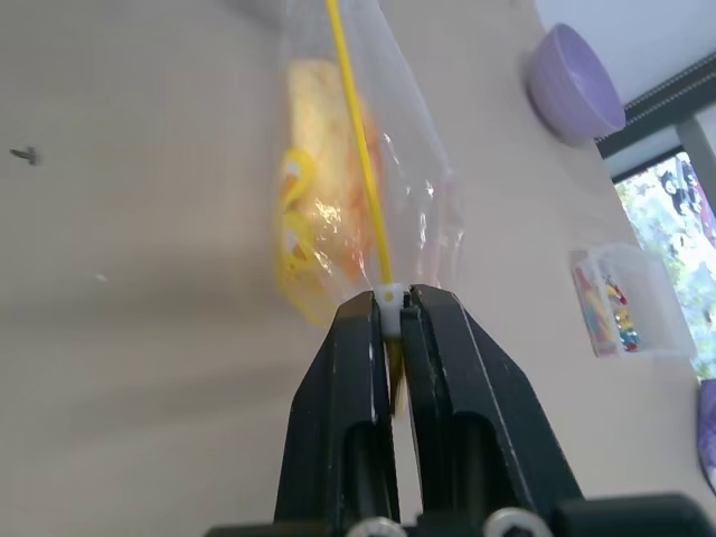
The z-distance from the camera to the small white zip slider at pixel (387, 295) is 93 mm.
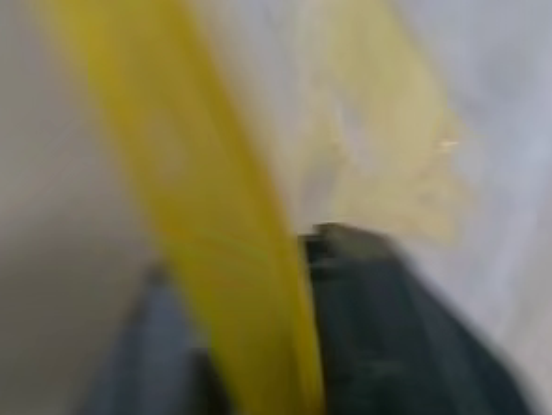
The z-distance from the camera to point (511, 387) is 69 mm.
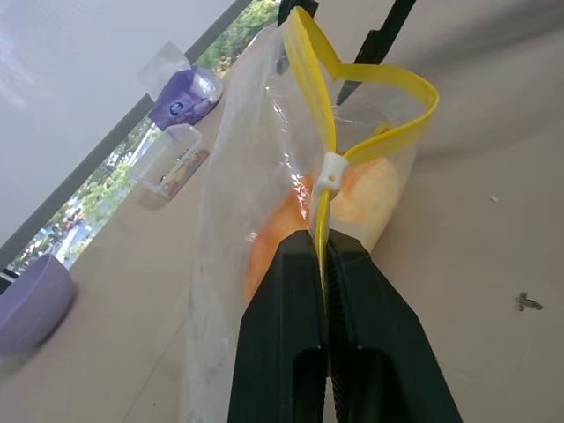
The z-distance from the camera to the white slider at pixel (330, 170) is 83 mm.
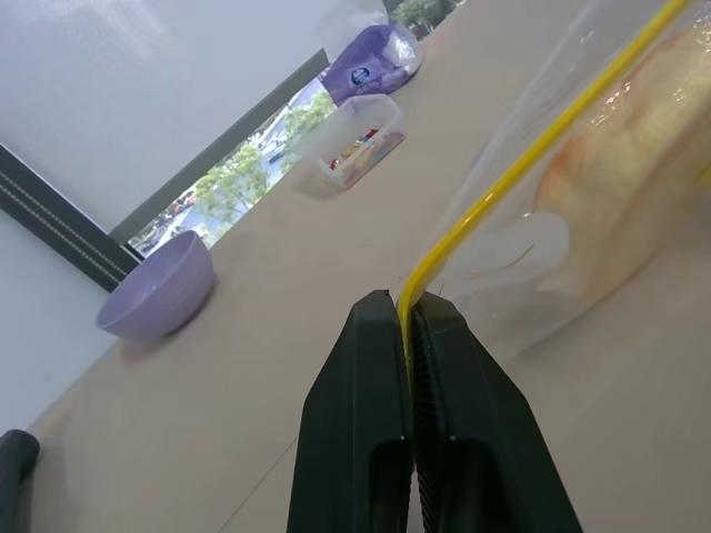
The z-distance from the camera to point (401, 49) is 451 mm.
